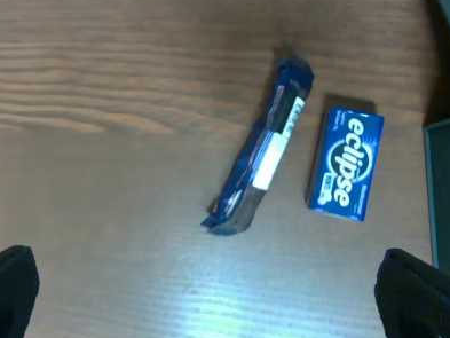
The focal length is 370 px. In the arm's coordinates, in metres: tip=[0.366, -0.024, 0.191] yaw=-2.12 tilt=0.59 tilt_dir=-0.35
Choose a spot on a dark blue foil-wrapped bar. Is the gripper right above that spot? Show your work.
Dark blue foil-wrapped bar: pixel (229, 218)
Spot straight below the gripper: (233, 211)
Offset right in the image ≈ -0.003 m
Offset up in the image ≈ -0.005 m
Image right, in the arm's axes = (cos(yaw), sin(yaw)) = (cos(-2.12), sin(-2.12)) = (-0.522, -0.853)
Image up, in the arm's axes = (-sin(yaw), cos(yaw)) = (0.853, -0.522)
Move = offset right × image right + offset up × image up = -0.003 × (-0.522, -0.853) + (-0.005) × (0.853, -0.522) = (-0.003, 0.005) m
Target = tip + move = (0.366, -0.024) + (-0.003, 0.005) = (0.363, -0.019) m
Distance to move = √((-0.003)² + 0.005²) = 0.006 m
Lined up (within 0.02 m)? 0.006 < 0.02, so yes
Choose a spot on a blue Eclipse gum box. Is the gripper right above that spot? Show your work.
Blue Eclipse gum box: pixel (341, 180)
Spot straight below the gripper: (233, 211)
Offset right in the image ≈ 0.077 m
Offset up in the image ≈ 0.022 m
Image right, in the arm's axes = (cos(yaw), sin(yaw)) = (cos(-2.12), sin(-2.12)) = (-0.522, -0.853)
Image up, in the arm's axes = (-sin(yaw), cos(yaw)) = (0.853, -0.522)
Move = offset right × image right + offset up × image up = 0.077 × (-0.522, -0.853) + 0.022 × (0.853, -0.522) = (-0.021, -0.077) m
Target = tip + move = (0.366, -0.024) + (-0.021, -0.077) = (0.345, -0.101) m
Distance to move = √((-0.021)² + (-0.077)²) = 0.080 m
Lined up (within 0.02 m)? 0.080 ≥ 0.02, so no
